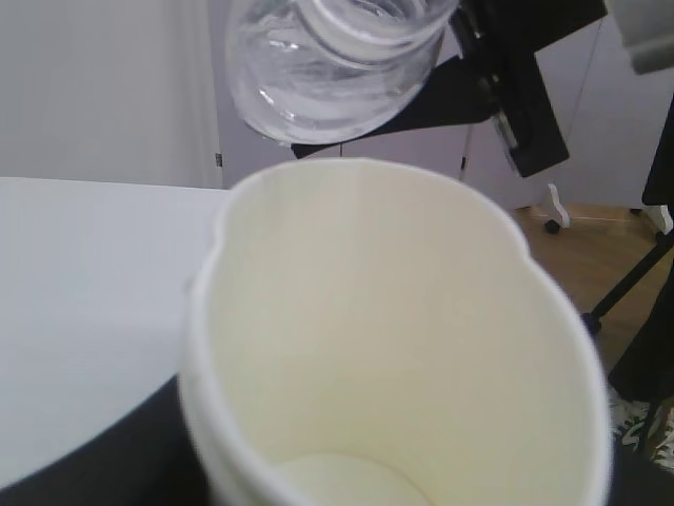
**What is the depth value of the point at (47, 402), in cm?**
29.1

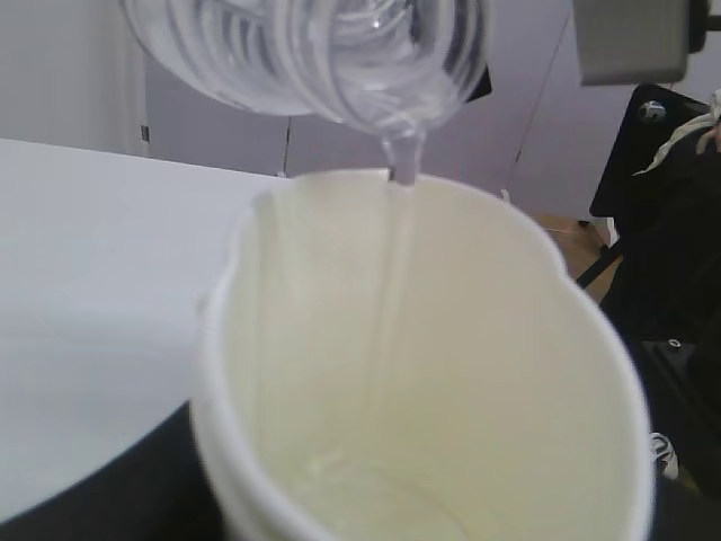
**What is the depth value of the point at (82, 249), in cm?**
35.9

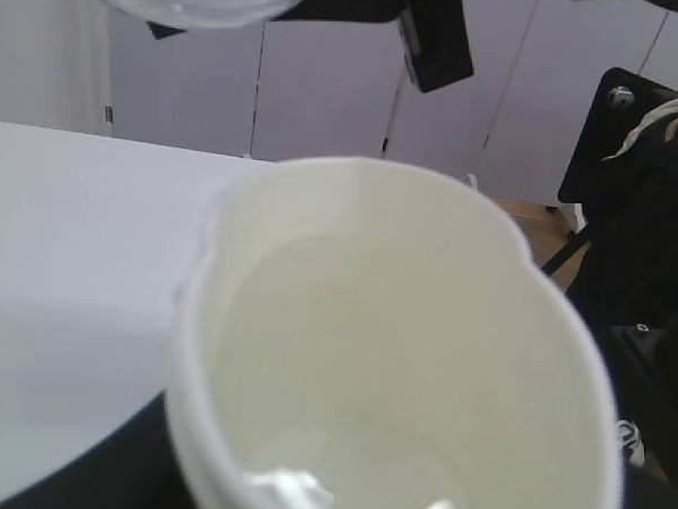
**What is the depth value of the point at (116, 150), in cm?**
45.8

